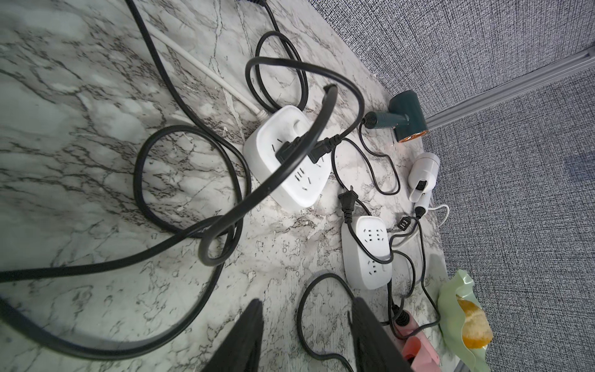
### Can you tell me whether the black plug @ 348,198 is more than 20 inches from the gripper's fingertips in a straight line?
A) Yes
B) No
B

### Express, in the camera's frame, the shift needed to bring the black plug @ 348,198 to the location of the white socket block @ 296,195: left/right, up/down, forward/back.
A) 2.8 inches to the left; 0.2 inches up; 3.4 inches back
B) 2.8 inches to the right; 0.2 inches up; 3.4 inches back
A

